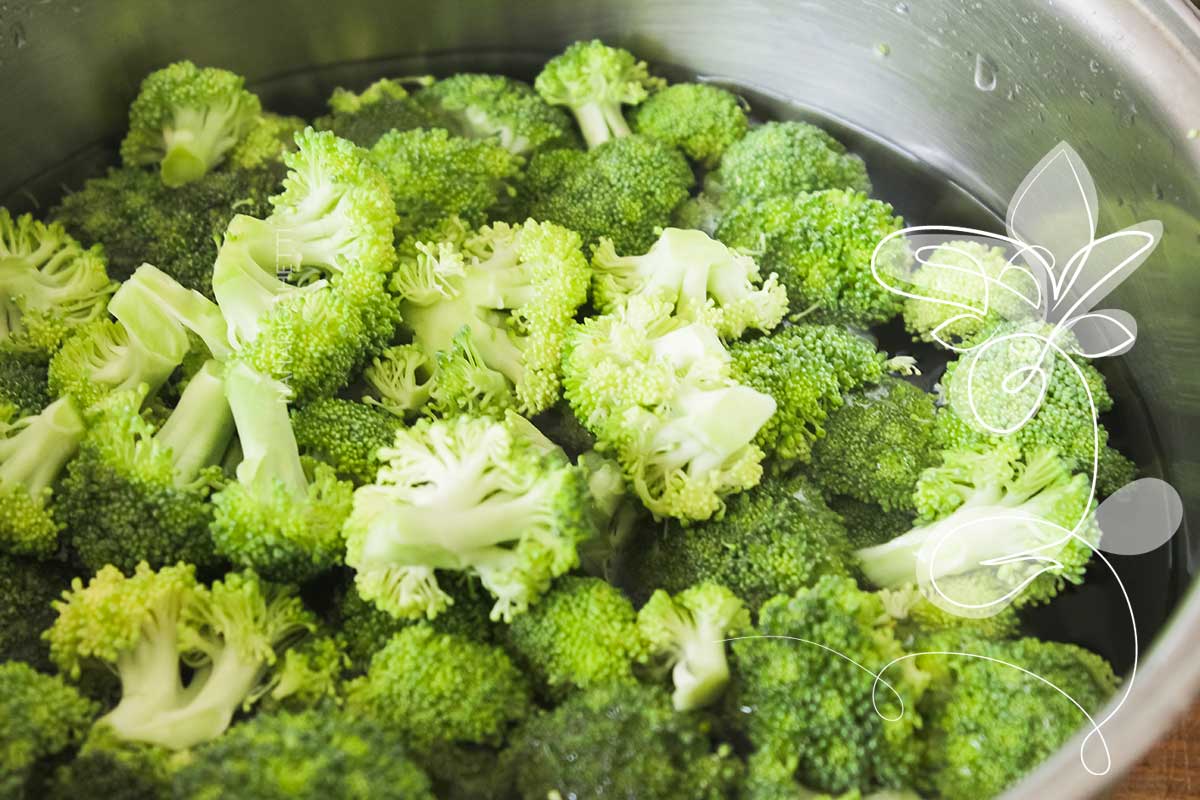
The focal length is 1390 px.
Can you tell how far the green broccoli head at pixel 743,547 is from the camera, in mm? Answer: 343
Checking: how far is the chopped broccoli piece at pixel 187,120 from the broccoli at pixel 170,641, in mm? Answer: 178
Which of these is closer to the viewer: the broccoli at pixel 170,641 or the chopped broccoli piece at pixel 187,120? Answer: broccoli
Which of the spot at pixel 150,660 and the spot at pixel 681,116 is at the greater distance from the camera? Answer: spot at pixel 681,116
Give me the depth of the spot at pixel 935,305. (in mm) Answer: 391
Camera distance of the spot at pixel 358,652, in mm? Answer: 331
